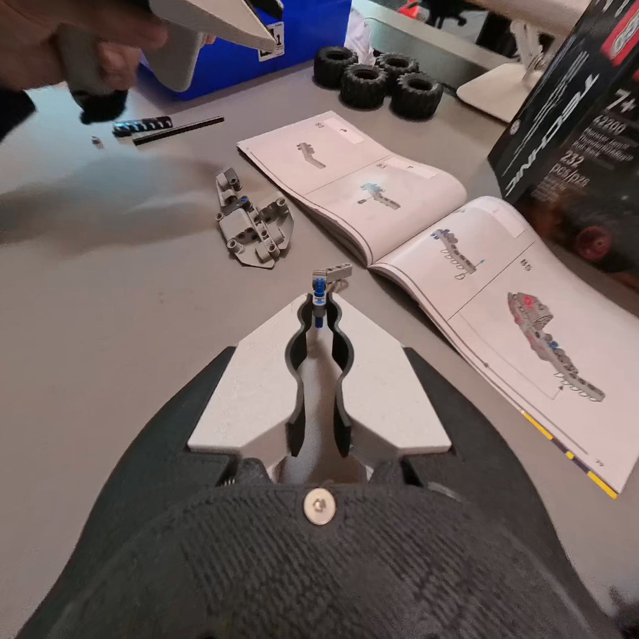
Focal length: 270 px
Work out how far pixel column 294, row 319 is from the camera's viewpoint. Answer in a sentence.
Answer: Along the camera's viewing axis, pixel column 294, row 319 is 10.9 cm out.
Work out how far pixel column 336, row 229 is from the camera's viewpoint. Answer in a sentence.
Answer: Along the camera's viewing axis, pixel column 336, row 229 is 21.4 cm out.
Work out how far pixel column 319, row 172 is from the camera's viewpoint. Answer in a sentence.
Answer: Along the camera's viewing axis, pixel column 319, row 172 is 25.9 cm out.
